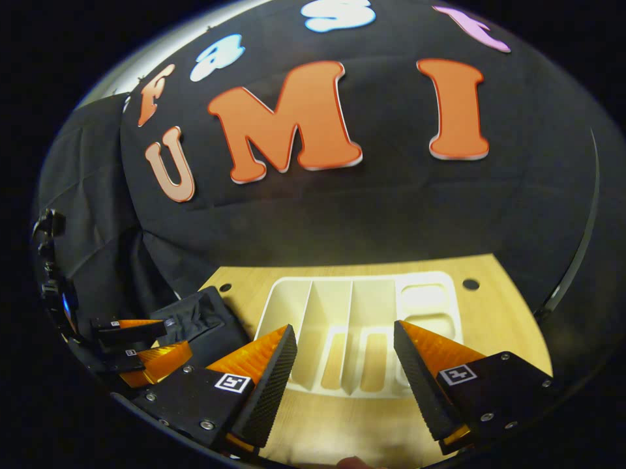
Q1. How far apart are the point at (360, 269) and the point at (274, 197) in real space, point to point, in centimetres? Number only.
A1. 37.5

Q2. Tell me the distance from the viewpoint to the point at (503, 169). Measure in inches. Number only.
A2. 13.3

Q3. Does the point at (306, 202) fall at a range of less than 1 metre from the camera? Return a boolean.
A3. True

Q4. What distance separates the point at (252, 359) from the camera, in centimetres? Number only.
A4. 9.5

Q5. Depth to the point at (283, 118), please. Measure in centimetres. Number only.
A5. 41.6

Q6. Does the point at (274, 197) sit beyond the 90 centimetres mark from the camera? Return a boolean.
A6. False

